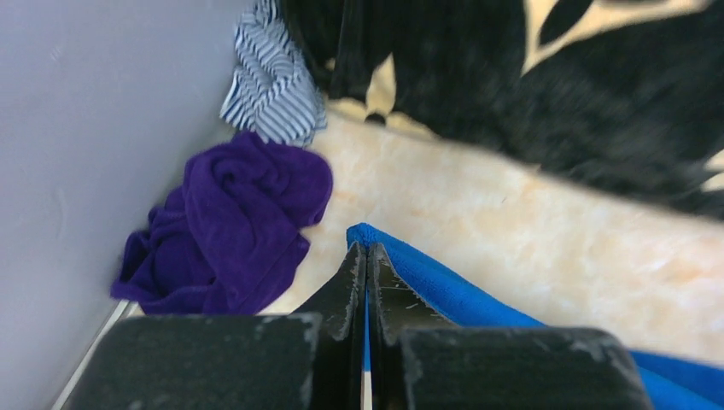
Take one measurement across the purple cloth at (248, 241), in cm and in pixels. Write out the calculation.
True span ≈ 17.4 cm
Endpoints: (166, 202), (297, 265)
Span in the image = sqrt((297 - 166)^2 + (265 - 202)^2) = 145 px
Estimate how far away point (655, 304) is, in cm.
42.1
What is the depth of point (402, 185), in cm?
46.1
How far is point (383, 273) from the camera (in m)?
0.108
